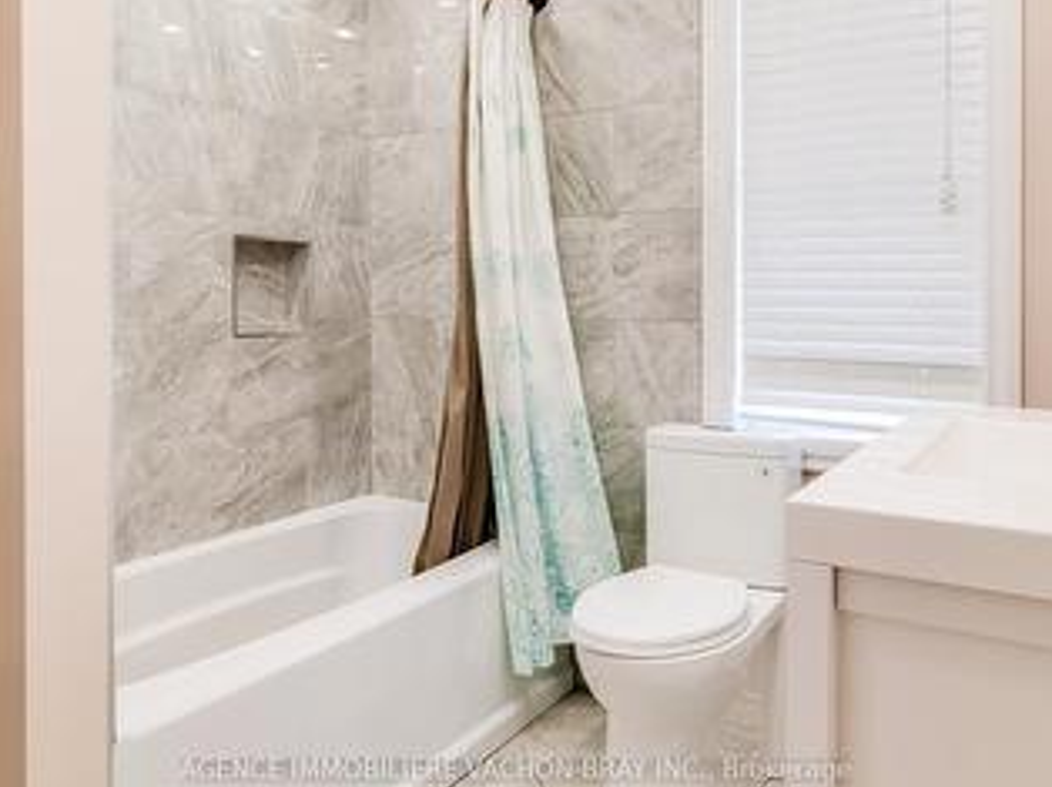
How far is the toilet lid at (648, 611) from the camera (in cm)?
186.0
